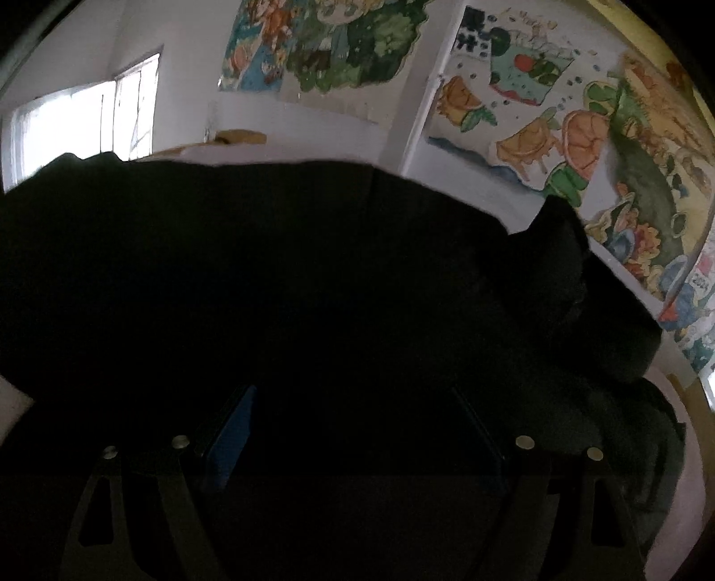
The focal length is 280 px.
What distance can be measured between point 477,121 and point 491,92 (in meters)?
0.058

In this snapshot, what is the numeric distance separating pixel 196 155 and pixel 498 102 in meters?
0.402

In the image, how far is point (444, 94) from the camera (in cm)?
30.3

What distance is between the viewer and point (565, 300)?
6.74 inches

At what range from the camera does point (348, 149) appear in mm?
423

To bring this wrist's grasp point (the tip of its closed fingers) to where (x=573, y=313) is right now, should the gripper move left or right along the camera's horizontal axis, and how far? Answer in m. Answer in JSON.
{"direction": "right", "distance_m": 0.175}

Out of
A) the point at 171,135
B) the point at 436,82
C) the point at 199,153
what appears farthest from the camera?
the point at 171,135

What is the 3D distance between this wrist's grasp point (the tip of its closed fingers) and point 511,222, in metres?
0.376

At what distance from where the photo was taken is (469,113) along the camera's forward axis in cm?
30.2

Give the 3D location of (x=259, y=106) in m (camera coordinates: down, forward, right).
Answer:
(-0.434, 0.444, -0.202)

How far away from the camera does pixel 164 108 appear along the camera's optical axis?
58.2cm

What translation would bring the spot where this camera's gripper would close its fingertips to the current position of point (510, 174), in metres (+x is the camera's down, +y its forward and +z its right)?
(-0.234, 0.192, 0.227)

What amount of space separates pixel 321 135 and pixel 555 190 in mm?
406

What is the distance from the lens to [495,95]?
0.268 meters

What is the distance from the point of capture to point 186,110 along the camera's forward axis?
541 mm

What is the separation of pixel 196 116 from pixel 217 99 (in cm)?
11.5

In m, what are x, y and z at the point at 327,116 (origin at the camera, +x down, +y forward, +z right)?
(-0.345, 0.404, -0.048)

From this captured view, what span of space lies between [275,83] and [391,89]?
0.251 m

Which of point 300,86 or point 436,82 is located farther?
point 300,86

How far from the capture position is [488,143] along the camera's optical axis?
0.313 metres

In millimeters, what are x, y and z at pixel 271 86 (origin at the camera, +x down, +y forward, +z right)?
(-457, 408, -169)

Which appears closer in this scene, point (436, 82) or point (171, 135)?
point (436, 82)

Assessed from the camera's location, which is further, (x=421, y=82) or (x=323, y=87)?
(x=323, y=87)

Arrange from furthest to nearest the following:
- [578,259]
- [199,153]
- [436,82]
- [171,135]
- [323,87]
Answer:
[171,135] > [323,87] > [436,82] > [199,153] > [578,259]

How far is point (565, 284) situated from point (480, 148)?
26.6 cm

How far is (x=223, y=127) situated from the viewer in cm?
51.4
